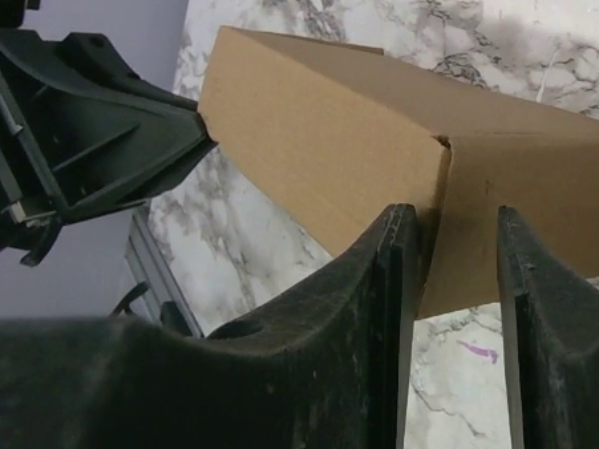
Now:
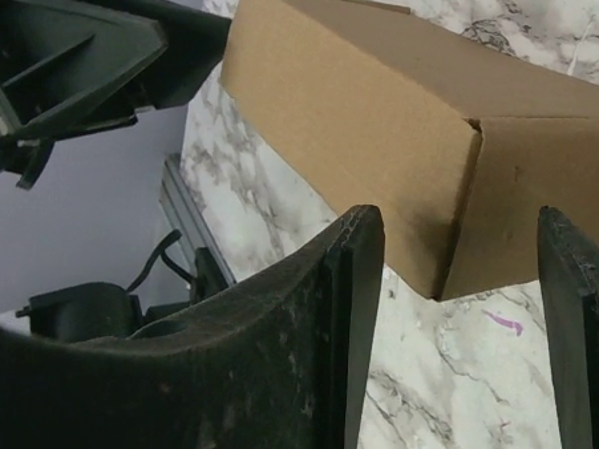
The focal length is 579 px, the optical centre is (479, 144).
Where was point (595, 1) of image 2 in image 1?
[561, 30]
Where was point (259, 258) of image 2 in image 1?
[229, 307]
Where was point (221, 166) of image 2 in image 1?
[191, 216]
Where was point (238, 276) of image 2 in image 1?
[208, 326]
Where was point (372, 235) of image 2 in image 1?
on the gripper
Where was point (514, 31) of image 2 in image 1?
[485, 62]
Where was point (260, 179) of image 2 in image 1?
[232, 226]
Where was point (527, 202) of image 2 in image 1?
[498, 205]
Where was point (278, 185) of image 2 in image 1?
[250, 230]
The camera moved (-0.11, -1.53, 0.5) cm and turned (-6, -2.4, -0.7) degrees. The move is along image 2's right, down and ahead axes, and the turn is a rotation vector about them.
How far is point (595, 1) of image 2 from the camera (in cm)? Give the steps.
In image 1: (561, 30)
Lens distortion: small
Corrected for the turn = (561, 30) rotated by (6, 2.4, 0.7) degrees = (590, -34)
Disparity in y = -34 - 1 = -35 px
Pixels from centre = -34 - 144 = -178 px
Depth = (focal length * move down - pixels from centre * move ahead) / disparity = (579 * (-1.53) - (-178) * 0.5) / (-35) = (-885.87 - (-89)) / (-35) = -796.87 / (-35) = 22.8 cm
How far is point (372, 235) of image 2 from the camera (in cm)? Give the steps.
In image 1: it moves with the camera, so can't triangulate
Depth by eye ~ 13.1 cm
